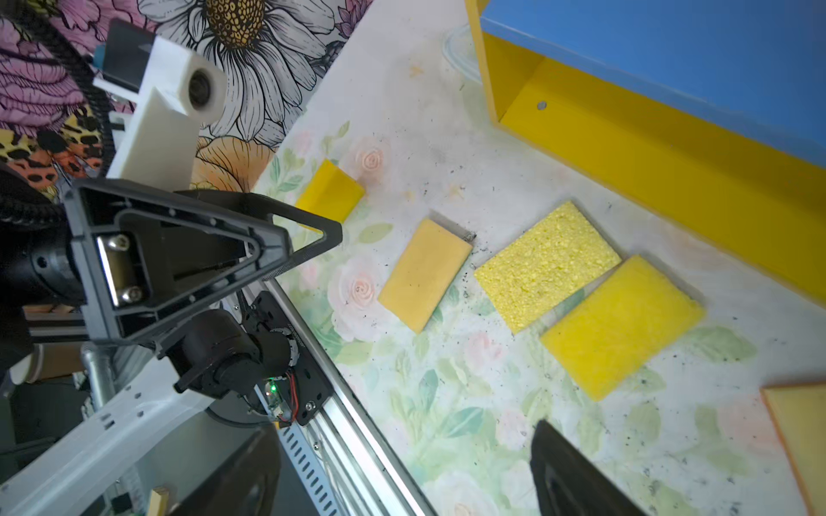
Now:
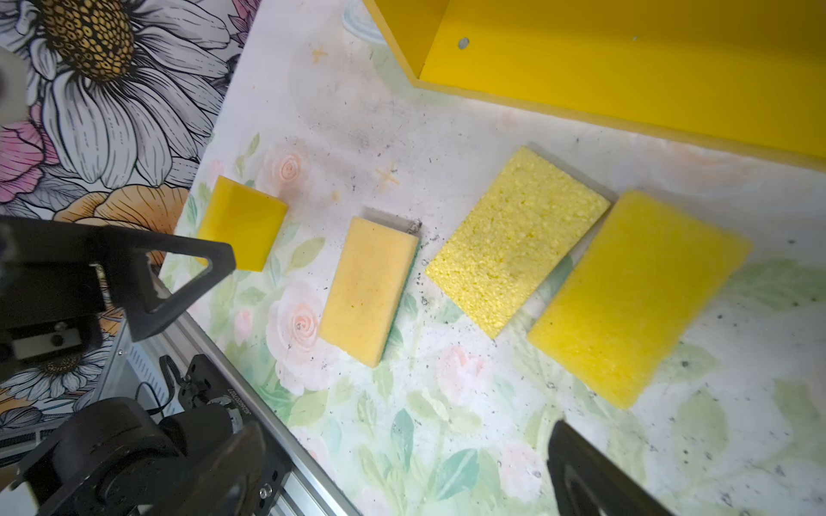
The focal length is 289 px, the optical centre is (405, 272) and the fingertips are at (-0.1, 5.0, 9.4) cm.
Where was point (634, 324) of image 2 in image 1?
[616, 347]
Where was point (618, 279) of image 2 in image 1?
[613, 314]
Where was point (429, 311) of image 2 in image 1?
[468, 303]
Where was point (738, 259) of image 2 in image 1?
[695, 321]
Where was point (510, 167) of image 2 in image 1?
[555, 214]
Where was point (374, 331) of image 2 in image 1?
[424, 308]
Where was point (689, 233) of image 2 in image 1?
[669, 295]
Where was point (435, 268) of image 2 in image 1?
[481, 273]
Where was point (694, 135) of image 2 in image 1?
[691, 228]
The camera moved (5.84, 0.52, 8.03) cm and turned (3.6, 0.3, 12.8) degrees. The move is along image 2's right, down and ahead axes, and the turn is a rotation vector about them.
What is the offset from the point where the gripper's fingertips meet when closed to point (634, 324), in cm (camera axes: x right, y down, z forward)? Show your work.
Match in image 1: (616, 347)
Lens distortion: small
Corrected for the turn = (616, 347) rotated by (-3.6, -0.3, -12.8) degrees = (630, 317)
Parallax in y = 317 - 324 = -7 px, too small to triangulate
Depth by eye: about 18.0 cm
Right of the camera: about 14.3 cm
Down from the camera: about 3.0 cm
From the fingertips = (right, down, depth) - fingertips = (14.3, 3.0, 18.0) - (-0.1, 5.0, 9.4) = (14.4, -2.0, 8.6) cm
Between the fingers? no
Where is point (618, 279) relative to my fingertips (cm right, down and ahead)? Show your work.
Match in image 1: (613, 314)
Lens distortion: small
Corrected for the turn = (613, 314) rotated by (-3.6, -0.3, -12.8) degrees = (618, 285)
Parallax in y = 285 - 279 = 6 px, too small to triangulate
Depth by eye: about 18.5 cm
Right of the camera = (x - centre x) * depth / focal length = (618 - 405) * 18.5 / 289 = 13.6 cm
Down from the camera = (y - centre y) * depth / focal length = (279 - 272) * 18.5 / 289 = 0.4 cm
From the fingertips = (right, down, depth) - fingertips = (13.6, 0.4, 18.5) - (-0.1, 5.0, 9.4) = (13.7, -4.6, 9.1) cm
Between the fingers? no
